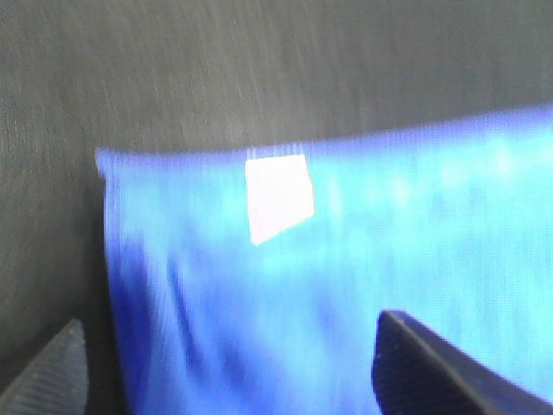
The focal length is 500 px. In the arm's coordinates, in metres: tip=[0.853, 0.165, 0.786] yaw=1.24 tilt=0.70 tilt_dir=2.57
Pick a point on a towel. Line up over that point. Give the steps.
Towel: at (309, 334)
Spot straight below the gripper: (190, 359)
Gap right in the image ≈ 0.043 m
Gap up in the image ≈ 0.011 m
Image right, in the arm's axes = (cos(yaw), sin(yaw)) = (cos(1.24), sin(1.24)) = (0.325, 0.946)
Image up, in the arm's axes = (-sin(yaw), cos(yaw)) = (-0.946, 0.325)
Move = gap right × image right + gap up × image up = 0.043 × (0.325, 0.946) + 0.011 × (-0.946, 0.325) = (0.004, 0.044) m
Goal = tip + move = (0.853, 0.165) + (0.004, 0.044) = (0.857, 0.209) m
Distance to move = √(0.004² + 0.044²) = 0.044 m
Already lined up (within 0.02 m)? 0.044 ≥ 0.02, so no
